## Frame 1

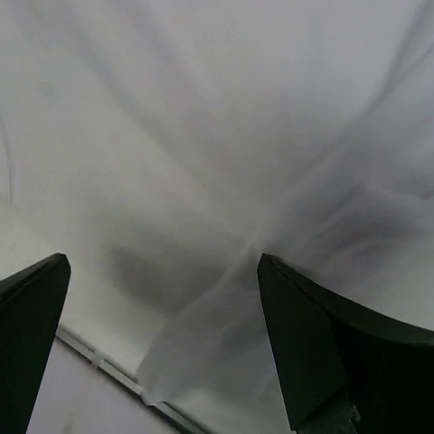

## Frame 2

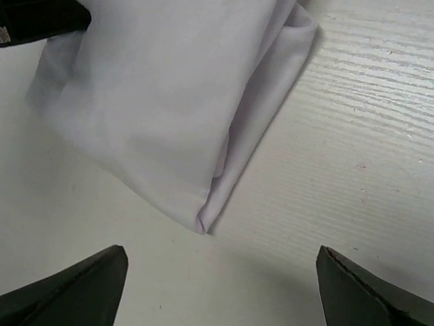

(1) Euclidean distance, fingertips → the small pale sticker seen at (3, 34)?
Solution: 8.3 inches
